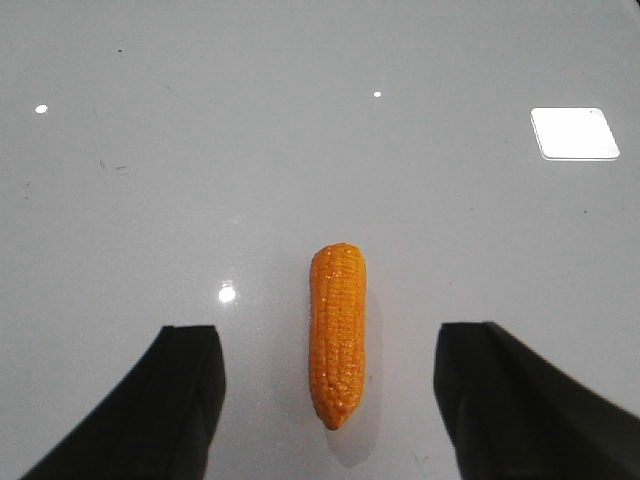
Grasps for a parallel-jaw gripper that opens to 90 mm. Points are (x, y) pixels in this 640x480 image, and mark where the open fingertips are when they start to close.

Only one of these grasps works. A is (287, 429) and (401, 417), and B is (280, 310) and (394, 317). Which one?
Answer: B

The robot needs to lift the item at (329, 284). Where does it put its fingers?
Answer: [[296, 336], [379, 334]]

